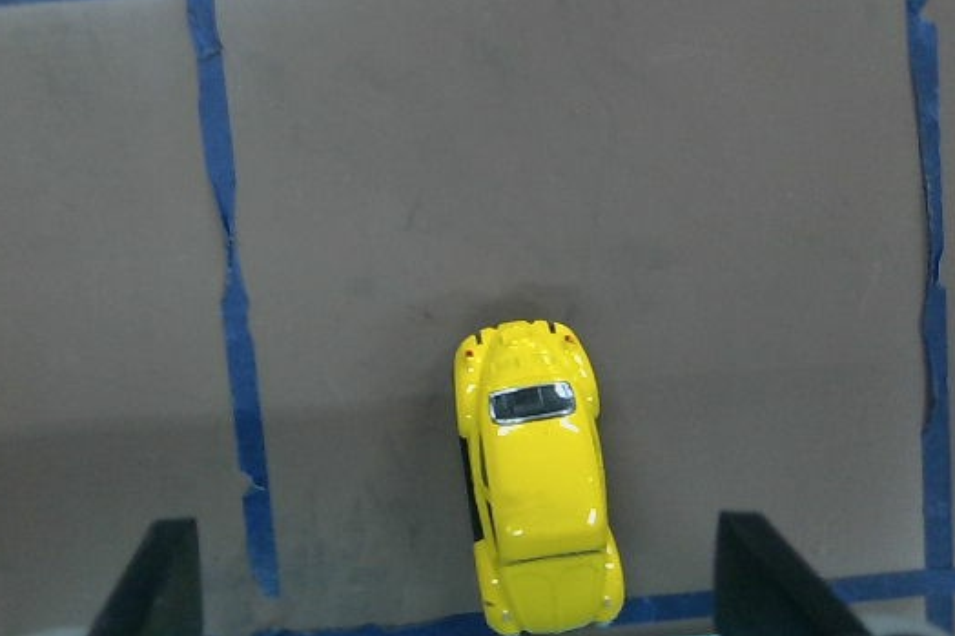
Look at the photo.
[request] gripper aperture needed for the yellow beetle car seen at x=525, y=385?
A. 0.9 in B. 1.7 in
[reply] B. 1.7 in
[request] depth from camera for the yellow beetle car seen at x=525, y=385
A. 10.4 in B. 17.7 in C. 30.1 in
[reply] A. 10.4 in
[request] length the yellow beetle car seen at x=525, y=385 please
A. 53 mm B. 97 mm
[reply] B. 97 mm
